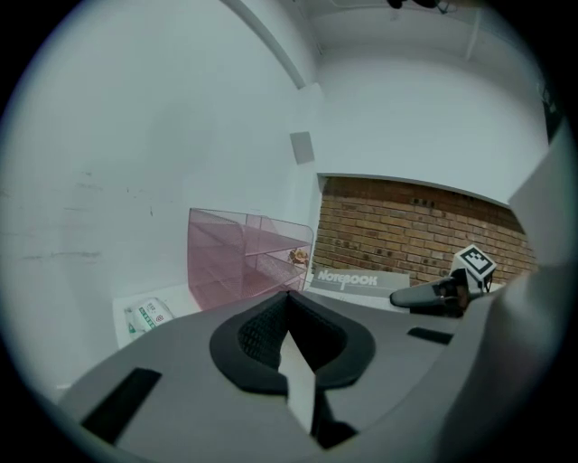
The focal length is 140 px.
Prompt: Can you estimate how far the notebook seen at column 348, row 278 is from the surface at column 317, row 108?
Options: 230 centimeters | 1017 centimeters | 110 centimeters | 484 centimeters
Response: 110 centimeters

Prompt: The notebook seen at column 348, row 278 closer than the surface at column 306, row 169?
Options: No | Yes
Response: Yes

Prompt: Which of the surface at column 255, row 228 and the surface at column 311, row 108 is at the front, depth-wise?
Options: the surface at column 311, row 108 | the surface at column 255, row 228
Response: the surface at column 255, row 228

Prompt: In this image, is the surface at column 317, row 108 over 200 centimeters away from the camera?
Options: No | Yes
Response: No

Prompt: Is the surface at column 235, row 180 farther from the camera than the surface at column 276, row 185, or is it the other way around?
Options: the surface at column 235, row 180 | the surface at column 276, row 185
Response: the surface at column 276, row 185

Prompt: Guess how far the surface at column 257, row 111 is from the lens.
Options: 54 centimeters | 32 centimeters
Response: 54 centimeters

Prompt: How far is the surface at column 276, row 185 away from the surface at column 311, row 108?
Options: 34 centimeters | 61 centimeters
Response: 61 centimeters

